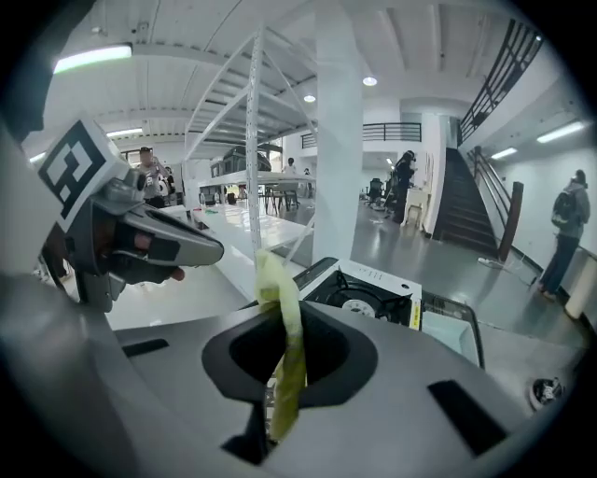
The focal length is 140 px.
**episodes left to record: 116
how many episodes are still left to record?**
There are 116 episodes left to record.

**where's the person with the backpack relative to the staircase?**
The person with the backpack is standing to the right of the staircase.

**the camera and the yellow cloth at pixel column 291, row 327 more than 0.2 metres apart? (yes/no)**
No.

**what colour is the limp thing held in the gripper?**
pale yellow-green

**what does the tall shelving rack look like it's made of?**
painted metal

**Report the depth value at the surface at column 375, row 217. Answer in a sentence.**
From where the picture was taken, the surface at column 375, row 217 is about 3.05 metres away.

